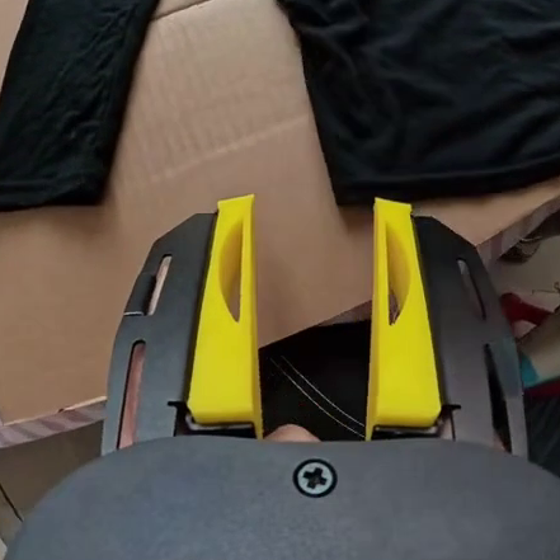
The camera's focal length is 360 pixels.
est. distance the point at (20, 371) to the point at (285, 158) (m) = 0.31
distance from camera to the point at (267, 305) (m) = 0.28
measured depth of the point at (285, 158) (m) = 0.28
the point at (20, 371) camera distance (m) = 0.28
